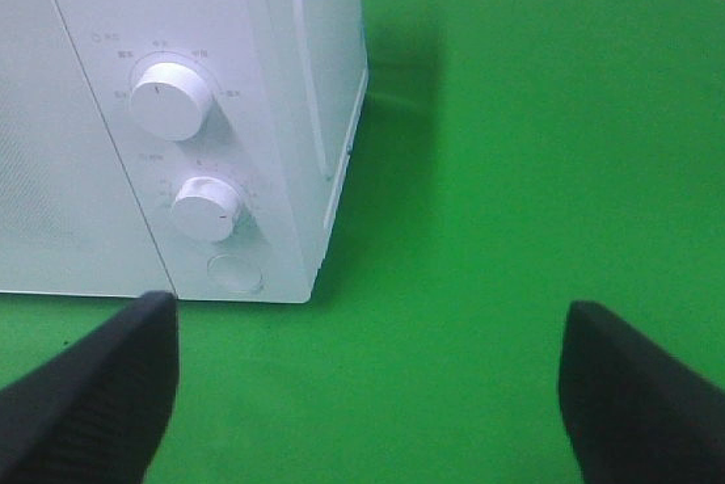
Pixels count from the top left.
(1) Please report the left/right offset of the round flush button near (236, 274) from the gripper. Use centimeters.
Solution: 8.7 cm to the left to line up with the round flush button near (236, 274).
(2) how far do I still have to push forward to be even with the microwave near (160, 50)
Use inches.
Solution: 8.7 in from the fingertips.
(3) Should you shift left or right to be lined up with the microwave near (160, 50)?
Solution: Pretty sure it's left.
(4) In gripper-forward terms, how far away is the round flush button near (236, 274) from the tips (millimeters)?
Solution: About 271 mm, forward only.
